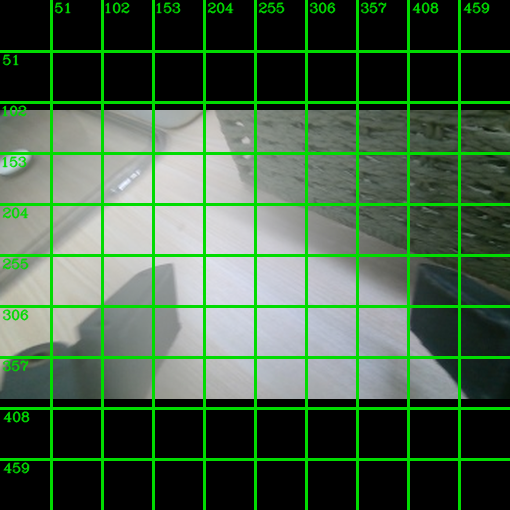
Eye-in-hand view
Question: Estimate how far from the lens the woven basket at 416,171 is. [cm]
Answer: 11.3

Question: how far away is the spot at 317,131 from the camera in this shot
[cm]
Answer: 13.2

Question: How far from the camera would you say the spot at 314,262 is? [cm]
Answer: 15.8

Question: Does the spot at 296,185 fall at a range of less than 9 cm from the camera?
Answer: no

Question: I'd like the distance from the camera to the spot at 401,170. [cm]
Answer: 11.7

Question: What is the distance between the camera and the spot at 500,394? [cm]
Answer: 6.2

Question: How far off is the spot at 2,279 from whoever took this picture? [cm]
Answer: 21.4

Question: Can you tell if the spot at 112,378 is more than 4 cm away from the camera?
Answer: yes

